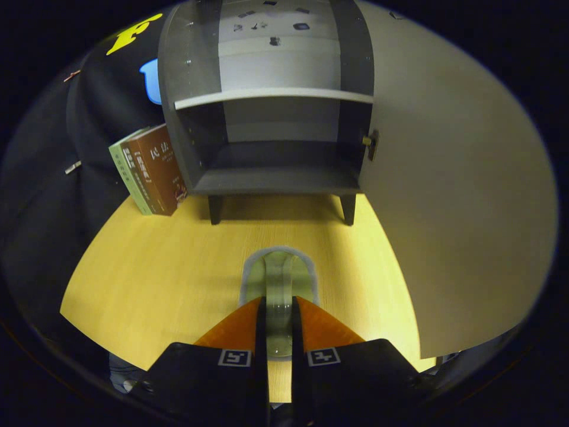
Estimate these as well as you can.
So how far away from us is the spot at pixel (200,319) in this picture? No need to be exact.
=> The depth is 0.27 metres.
So how far away from us is the spot at pixel (316,77) in this picture? No need to be exact.
=> About 0.41 metres from the camera.
So how far away from us is the spot at pixel (383,190) in this picture? No need to be exact.
=> The camera is 0.27 metres from the spot at pixel (383,190).
What's the z-distance of the spot at pixel (256,178) from the camera? No need to be exact.
=> It's about 0.38 metres away.
I'd like to know how much farther the spot at pixel (124,221) is than the spot at pixel (309,251) from where the camera is. No need to be exact.
=> It's 0.07 metres farther away.
